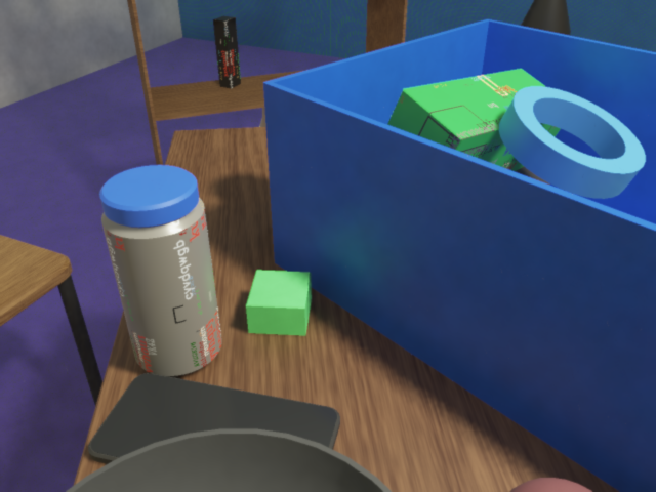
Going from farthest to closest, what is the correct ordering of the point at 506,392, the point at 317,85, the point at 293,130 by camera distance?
the point at 317,85 > the point at 293,130 > the point at 506,392

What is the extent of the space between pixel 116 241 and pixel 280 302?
0.138m

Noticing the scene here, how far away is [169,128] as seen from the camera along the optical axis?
2829 millimetres

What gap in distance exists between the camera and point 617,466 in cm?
35.0

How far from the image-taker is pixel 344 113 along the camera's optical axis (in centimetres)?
40.7

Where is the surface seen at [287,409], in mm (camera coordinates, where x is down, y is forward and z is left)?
(109, 399, 27)

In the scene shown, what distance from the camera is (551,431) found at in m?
0.378

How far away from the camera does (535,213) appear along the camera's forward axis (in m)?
0.325

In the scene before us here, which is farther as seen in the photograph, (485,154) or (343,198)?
(485,154)

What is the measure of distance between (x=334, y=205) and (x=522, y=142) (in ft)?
0.473

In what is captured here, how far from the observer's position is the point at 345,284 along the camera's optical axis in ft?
1.585

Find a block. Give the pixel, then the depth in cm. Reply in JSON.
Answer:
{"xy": [279, 302], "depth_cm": 45.9}

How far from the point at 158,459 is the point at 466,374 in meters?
0.215

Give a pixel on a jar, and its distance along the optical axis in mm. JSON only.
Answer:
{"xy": [162, 268], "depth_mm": 377}

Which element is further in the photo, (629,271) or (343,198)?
(343,198)

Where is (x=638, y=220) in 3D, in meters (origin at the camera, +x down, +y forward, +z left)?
(-0.012, 0.287, -0.149)

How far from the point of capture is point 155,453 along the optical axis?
11.96 inches

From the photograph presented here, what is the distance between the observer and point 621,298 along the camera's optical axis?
1.006 feet

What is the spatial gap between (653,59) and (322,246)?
1.099 ft
